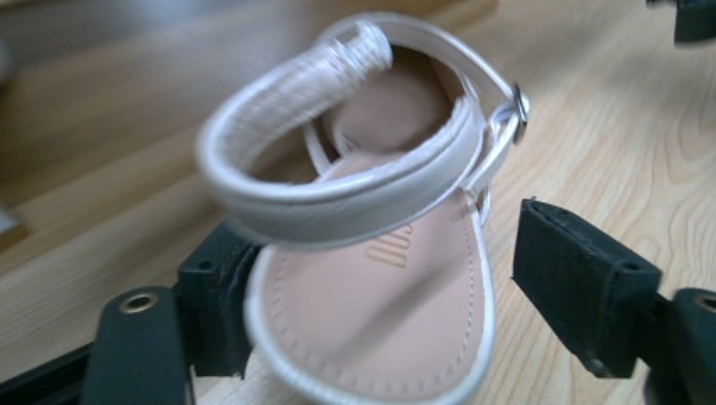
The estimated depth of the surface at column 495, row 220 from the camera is seven inches.
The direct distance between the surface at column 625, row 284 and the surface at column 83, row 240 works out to seven inches.
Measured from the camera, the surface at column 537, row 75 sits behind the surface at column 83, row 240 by four inches.
